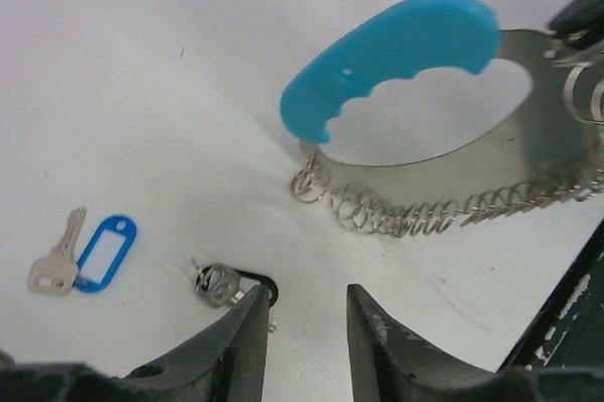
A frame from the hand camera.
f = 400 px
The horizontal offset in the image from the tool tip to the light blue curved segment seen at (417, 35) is 3.9 cm right.
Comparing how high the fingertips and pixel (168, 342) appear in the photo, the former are higher.
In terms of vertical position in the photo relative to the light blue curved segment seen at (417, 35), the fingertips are further down.
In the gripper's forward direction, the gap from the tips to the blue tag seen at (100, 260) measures 5.4 cm.
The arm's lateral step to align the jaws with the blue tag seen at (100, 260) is 11.7 cm left.
